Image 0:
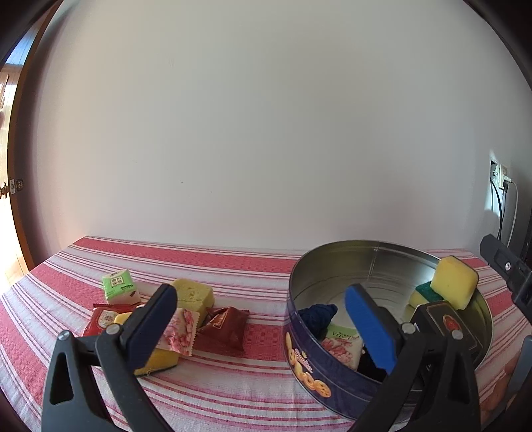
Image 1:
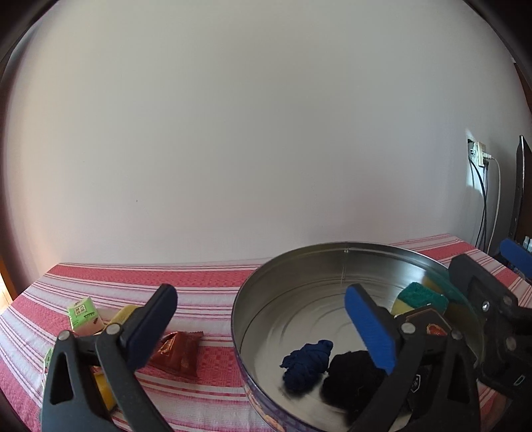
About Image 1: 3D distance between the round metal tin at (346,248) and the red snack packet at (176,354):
0.227 m
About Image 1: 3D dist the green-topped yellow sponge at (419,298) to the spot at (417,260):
0.059 m
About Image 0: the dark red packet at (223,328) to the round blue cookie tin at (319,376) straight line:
0.094 m
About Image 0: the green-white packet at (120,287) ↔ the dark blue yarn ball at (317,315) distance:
0.230 m
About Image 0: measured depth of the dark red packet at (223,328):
0.165 m
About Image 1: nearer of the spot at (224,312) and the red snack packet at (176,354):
the red snack packet at (176,354)
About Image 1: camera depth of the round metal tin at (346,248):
0.246 m
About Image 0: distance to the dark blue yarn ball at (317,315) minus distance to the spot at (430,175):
-0.130 m
